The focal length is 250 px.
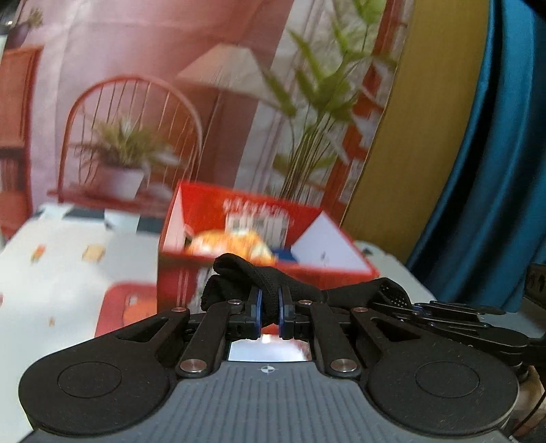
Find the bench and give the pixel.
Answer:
(65, 269)

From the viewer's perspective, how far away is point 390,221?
797 mm

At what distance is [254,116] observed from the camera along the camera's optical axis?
62.0 cm

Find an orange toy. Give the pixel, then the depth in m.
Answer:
(235, 244), 0.434 m

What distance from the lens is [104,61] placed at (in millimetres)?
430

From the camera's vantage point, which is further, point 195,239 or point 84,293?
point 195,239

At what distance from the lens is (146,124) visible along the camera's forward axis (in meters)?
0.55

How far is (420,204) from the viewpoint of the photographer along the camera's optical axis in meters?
0.74

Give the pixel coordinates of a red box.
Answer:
(259, 234)

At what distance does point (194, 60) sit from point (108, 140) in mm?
298

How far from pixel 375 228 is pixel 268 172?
1.355 feet

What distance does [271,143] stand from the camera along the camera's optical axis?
671mm

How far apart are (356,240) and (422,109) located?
19.94 inches

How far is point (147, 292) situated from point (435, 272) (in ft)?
2.61

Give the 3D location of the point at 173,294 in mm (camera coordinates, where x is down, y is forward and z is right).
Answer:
(81, 283, -117)

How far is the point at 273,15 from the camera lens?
49.9 centimetres

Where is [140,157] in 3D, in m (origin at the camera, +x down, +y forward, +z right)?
(-0.182, 0.583, -0.342)

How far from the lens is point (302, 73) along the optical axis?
0.58m

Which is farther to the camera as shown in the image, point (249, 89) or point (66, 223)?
point (249, 89)

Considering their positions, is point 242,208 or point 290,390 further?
point 242,208
